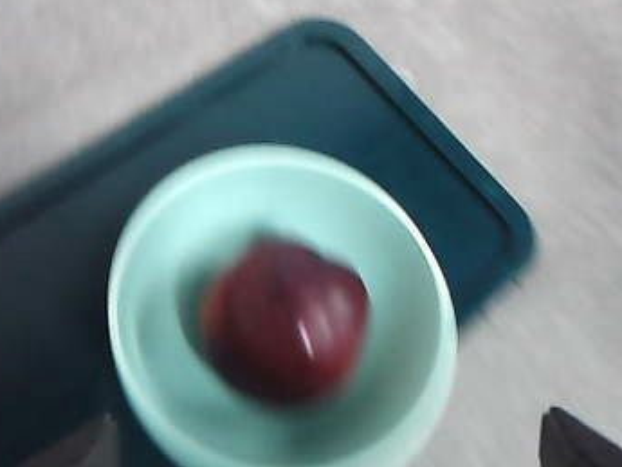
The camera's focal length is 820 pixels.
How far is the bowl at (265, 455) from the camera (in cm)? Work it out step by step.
Actual size ≈ 12.0 cm
Opposite edges: (110, 325), (455, 325)
Apparent size = 455 - 110 = 345 px
Distance from the camera = focal length × actual size / apparent size = 820 × 12.0 / 345 = 28.5 cm
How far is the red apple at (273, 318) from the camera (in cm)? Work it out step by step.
Actual size ≈ 5.8 cm
Opposite edges: (210, 287), (355, 359)
Apparent size = √((355 - 210)² + (359 - 287)²) = 162 px
Distance from the camera = focal length × actual size / apparent size = 820 × 5.8 / 162 = 29.4 cm
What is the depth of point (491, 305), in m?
0.37
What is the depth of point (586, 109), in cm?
43.7
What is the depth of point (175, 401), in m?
0.30
